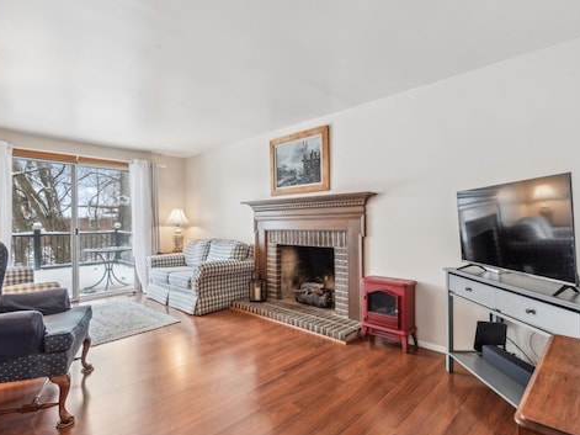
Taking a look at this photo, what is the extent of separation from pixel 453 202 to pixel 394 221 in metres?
0.54

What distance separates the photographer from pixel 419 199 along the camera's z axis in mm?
2880

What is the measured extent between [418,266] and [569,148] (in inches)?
53.0

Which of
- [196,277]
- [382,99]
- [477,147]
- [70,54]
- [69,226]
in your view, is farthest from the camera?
[69,226]

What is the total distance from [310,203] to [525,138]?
1.98 m

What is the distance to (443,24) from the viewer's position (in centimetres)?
197

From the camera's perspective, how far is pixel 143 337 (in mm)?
3048

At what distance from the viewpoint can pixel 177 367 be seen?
7.93 feet

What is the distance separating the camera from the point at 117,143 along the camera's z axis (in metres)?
4.61

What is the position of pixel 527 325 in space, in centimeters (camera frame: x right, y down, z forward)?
(128, 59, 176)

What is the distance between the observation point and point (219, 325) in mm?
3406

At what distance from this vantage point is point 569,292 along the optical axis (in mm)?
1724

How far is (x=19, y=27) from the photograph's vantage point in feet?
6.12

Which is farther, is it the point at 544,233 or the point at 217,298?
the point at 217,298

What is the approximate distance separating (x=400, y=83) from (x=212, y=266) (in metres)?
2.81

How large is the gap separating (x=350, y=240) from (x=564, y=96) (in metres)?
1.97

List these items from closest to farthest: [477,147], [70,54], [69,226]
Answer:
[70,54] → [477,147] → [69,226]

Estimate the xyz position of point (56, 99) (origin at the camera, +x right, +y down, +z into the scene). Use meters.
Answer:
(-2.21, -1.11, 2.93)

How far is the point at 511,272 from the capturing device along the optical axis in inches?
85.4

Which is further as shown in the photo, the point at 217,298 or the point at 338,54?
the point at 217,298

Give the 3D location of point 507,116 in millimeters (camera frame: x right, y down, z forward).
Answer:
(1600, -739, 2416)

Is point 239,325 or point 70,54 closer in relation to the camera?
point 70,54

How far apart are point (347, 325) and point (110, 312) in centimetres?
285
